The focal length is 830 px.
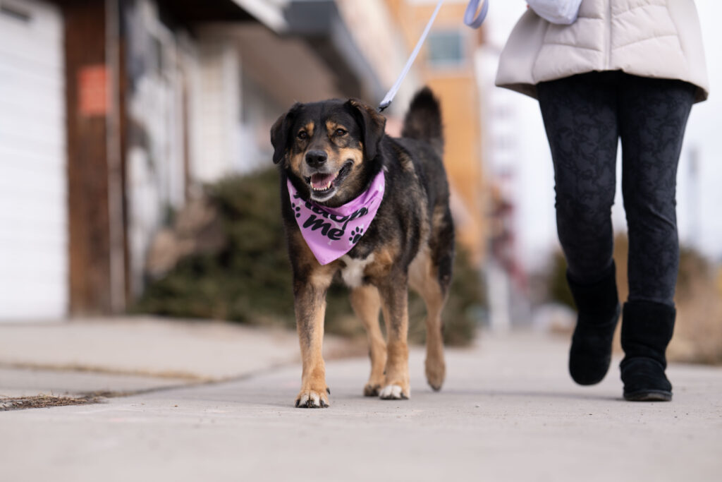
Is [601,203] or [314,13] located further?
[314,13]

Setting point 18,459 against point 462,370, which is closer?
point 18,459

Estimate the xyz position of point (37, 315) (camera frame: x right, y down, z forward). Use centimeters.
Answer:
(-304, 70, 777)

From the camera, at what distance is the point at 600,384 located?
4949 millimetres

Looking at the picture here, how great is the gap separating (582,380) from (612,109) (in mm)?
1324

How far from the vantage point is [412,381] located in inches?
207

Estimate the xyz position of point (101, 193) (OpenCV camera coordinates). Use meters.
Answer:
(-2.58, -0.47, 8.21)

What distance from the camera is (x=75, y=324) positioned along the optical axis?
24.3 feet

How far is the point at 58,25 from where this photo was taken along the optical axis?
838 centimetres

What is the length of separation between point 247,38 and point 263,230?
4511 mm

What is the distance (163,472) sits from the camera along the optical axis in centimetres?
184

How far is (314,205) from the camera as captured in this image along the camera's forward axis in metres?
3.73

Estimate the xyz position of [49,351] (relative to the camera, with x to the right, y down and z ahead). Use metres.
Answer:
(-2.11, 0.75, 5.60)

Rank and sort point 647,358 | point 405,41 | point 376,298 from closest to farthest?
point 647,358 < point 376,298 < point 405,41

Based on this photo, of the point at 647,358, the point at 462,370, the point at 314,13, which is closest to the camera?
the point at 647,358

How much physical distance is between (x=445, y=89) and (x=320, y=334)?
31587 mm

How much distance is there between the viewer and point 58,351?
5.64 m

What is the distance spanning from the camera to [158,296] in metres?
8.53

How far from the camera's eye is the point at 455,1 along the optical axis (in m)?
37.4

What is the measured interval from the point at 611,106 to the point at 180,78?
828 centimetres

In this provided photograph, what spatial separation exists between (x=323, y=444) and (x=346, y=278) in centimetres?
176

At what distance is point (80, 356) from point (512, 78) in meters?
3.43
